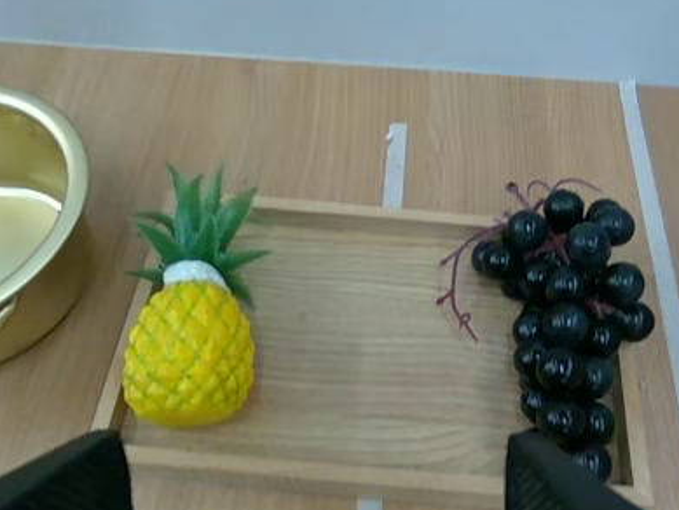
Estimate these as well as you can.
[request] Taking depth into account, what's the distance between the tray at x=355, y=378 and the grapes at x=566, y=322, in centimeters? Just the number.
[reply] 11.1
[request] Where along the depth axis is the tray at x=355, y=378, counting from the camera, in centimeters? Just the number.
[reply] 35.0
[request] How far off is the grapes at x=566, y=322 from whoever took this picture, in centimeters? Just the number.
[reply] 30.6
[request] which one is more distant the spot at pixel x=452, y=105 or the spot at pixel x=636, y=404
[reply] spot at pixel x=452, y=105
[request] What is the distance between the camera and the spot at pixel x=137, y=364, in centimeters? Just the number.
[reply] 30.3
[request] Tell me which of the spot at pixel x=571, y=482 and the spot at pixel x=374, y=435 is more distant from the lens.
[reply] spot at pixel x=374, y=435
